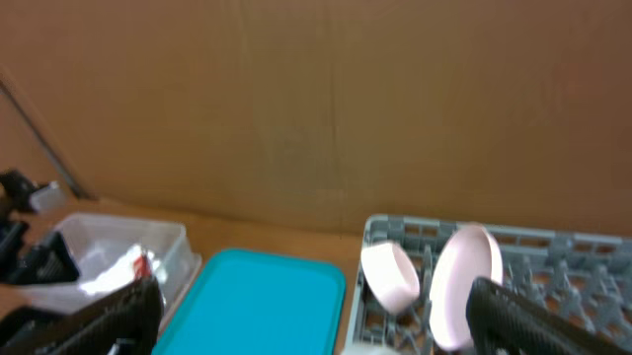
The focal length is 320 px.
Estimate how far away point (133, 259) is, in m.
0.693
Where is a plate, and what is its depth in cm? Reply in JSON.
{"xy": [464, 281], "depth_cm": 49.9}
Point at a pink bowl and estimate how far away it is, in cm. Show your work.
Location: (389, 274)
Edges: (375, 243), (406, 307)
Size in pixels = sqrt((406 - 375)**2 + (307 - 243)**2) = 71 px
True size ~ 10.9 cm
Distance from the camera = focal length * true size / size in pixels = 320 * 10.9 / 71 = 49.1 cm
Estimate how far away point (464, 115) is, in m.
0.508
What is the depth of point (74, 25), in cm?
60.3
